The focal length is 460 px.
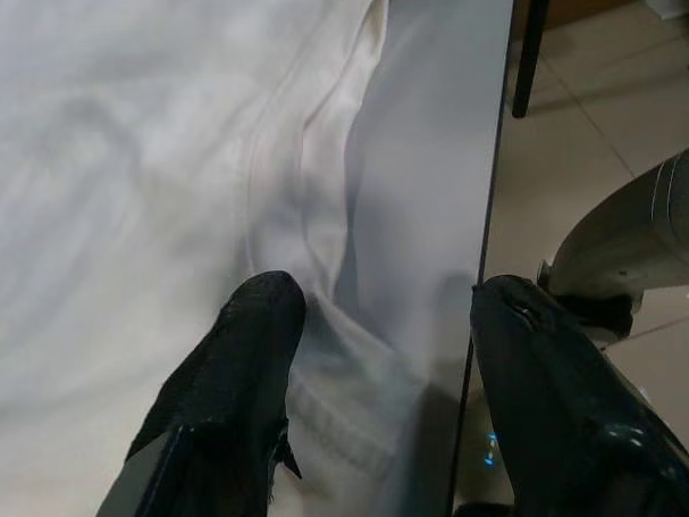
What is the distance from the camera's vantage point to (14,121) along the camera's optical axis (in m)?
0.205

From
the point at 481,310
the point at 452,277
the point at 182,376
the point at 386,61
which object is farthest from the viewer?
the point at 386,61

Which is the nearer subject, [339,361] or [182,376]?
[182,376]

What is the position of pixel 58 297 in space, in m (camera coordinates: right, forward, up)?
(-0.097, 0.156, -0.013)

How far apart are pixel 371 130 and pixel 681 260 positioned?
31.9 cm

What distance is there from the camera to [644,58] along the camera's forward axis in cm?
96.3

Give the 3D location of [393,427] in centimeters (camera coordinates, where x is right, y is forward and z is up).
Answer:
(1.2, 11.1, -4.1)

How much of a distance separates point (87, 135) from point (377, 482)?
0.566 ft

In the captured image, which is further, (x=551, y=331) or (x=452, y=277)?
(x=452, y=277)

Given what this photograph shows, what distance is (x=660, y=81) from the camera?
936 mm

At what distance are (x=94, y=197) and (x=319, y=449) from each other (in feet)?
0.421

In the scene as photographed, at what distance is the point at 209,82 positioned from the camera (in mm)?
182

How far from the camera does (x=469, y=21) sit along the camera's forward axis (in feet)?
0.568

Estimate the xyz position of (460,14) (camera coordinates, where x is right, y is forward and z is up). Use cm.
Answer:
(4.4, 17.5, 9.3)

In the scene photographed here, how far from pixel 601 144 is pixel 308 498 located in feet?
3.273

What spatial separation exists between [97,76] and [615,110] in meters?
1.006

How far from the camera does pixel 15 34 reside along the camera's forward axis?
233mm

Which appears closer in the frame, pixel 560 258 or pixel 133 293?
pixel 133 293

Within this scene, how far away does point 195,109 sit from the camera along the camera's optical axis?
0.177 m

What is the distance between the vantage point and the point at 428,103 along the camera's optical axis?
161 millimetres

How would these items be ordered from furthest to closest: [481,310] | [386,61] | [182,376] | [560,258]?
[560,258], [386,61], [481,310], [182,376]

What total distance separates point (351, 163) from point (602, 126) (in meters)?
0.956

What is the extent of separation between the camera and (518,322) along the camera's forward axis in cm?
7.8
